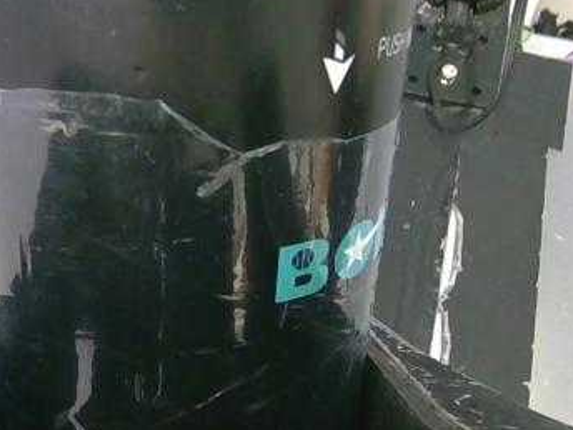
range pixel (195, 127) to the slim black tube located at (177, 194): 0.3in.
the slim black tube located at (177, 194) or pixel (537, 242) in front: The slim black tube located at (177, 194).
distance camera to pixel (174, 349): 3.1in.
pixel (279, 230) observed depth: 3.0in.
lens-to-pixel (350, 155) distance: 3.1in.
